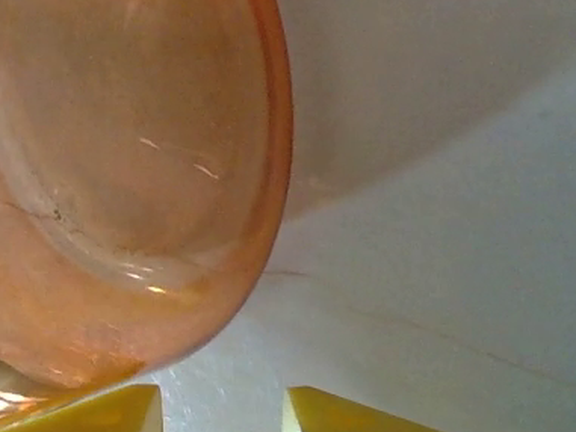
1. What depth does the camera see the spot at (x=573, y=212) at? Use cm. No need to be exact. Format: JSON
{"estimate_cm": 8}
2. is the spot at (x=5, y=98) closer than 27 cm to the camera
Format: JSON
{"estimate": true}
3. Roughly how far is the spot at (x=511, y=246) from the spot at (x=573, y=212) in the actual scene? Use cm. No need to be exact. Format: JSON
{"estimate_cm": 1}
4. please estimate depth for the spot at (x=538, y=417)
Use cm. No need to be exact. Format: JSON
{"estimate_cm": 9}
